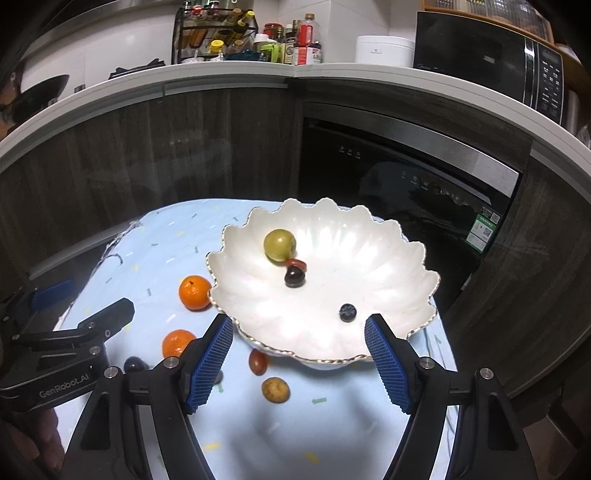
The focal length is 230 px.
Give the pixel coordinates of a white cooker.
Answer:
(384, 50)

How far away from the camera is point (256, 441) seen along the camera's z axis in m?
0.16

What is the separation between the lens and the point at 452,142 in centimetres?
30.6

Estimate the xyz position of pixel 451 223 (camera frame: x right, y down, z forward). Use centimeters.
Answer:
(30.8, -6.1, 37.4)

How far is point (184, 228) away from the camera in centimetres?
40.7

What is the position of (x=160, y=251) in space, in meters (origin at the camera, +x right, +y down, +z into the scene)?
(-0.241, -0.005, 0.350)

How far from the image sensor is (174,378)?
0.06 m

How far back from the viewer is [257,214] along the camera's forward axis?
346 millimetres

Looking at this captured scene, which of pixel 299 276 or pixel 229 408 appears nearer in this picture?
pixel 229 408

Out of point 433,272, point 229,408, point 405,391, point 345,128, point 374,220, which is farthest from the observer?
point 345,128

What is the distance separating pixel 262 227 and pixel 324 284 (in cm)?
13.0

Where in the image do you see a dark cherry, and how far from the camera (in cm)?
(294, 277), 29.8 cm

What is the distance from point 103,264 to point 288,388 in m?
0.38

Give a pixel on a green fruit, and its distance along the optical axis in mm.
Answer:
[279,245], 319 mm

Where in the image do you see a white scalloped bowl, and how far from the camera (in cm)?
(369, 266), 33.8 cm

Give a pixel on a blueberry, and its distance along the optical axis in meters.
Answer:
[347,312], 0.262 meters

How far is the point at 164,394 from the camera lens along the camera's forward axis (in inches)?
2.18

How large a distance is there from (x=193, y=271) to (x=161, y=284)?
0.06 metres

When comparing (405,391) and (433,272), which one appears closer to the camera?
(405,391)

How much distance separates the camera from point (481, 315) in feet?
1.17

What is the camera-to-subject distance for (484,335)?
0.35 meters

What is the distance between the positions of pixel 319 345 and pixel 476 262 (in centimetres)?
35.9

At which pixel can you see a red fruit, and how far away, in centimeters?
(258, 362), 21.4 centimeters
